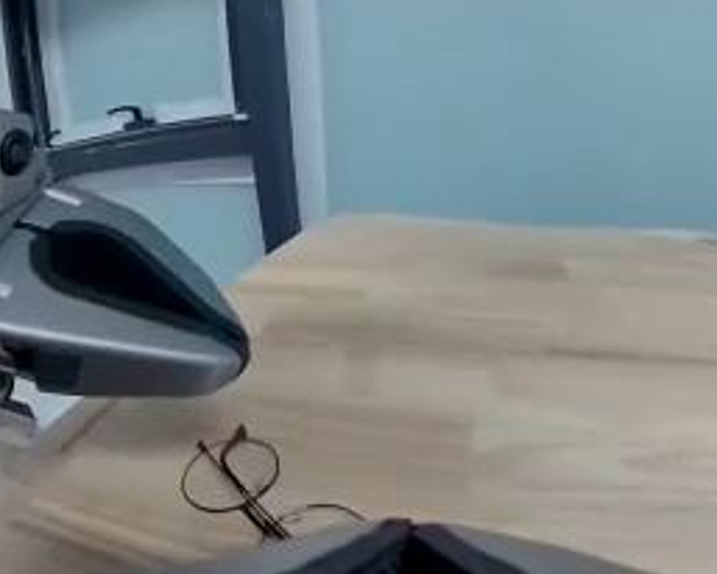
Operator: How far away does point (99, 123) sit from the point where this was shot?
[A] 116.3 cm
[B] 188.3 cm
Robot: A
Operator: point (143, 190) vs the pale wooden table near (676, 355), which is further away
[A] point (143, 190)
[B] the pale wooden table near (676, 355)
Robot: A
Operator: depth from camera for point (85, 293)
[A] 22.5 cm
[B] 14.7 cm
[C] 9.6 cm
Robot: B
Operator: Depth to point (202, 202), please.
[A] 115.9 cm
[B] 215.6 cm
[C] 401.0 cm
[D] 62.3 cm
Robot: A
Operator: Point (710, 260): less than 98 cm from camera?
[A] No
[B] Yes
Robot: B
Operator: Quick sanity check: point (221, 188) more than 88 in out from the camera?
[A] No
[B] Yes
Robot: A
